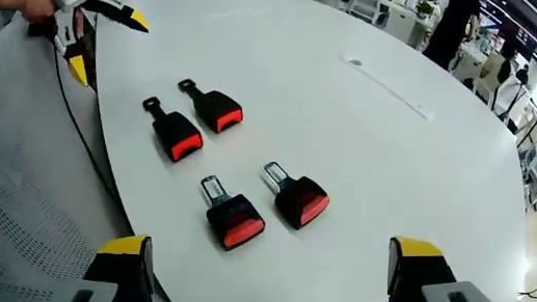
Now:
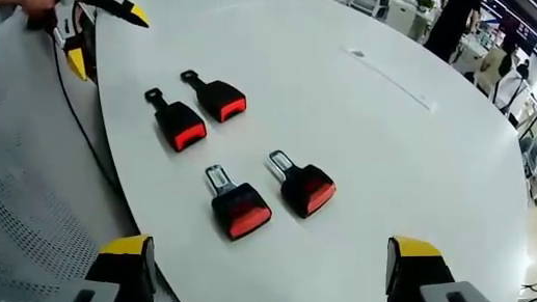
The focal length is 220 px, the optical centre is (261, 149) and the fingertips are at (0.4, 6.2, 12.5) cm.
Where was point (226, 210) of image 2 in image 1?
[221, 221]
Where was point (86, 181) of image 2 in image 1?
[85, 188]
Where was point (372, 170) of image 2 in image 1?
[367, 181]
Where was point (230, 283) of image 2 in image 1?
[224, 292]
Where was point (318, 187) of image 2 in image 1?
[311, 199]
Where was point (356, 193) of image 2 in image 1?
[351, 202]
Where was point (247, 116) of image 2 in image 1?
[244, 127]
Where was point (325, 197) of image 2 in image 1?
[319, 209]
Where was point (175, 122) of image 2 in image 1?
[172, 133]
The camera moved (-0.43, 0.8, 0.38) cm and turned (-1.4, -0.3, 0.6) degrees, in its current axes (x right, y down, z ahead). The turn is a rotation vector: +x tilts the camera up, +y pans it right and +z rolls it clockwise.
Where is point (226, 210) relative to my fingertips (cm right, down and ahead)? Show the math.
Same point in image 1: (221, 221)
Lens distortion: small
With the camera's turn undone = (221, 221) rotated by (1.4, 0.3, -0.6) degrees = (223, 215)
Parallax in y = 215 - 210 = 5 px, too small to triangulate
Depth by eye: about 21.6 cm
Right of the camera: about -3.5 cm
Down from the camera: about 6.2 cm
From the fingertips = (right, down, depth) - fingertips = (-3.5, 6.2, 21.6) - (0.4, 6.2, 12.5) = (-3.9, 0.0, 9.1) cm
If I closed now, would that point be between the fingertips? no
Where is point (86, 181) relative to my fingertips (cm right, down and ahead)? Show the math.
Same point in image 1: (85, 188)
Lens distortion: too large to triangulate
Depth by eye: about 21.3 cm
Right of the camera: about -22.3 cm
Down from the camera: about 4.1 cm
From the fingertips = (right, down, depth) - fingertips = (-22.3, 4.1, 21.3) - (0.4, 6.2, 12.5) = (-22.7, -2.1, 8.8) cm
If I closed now, would that point be between the fingertips? no
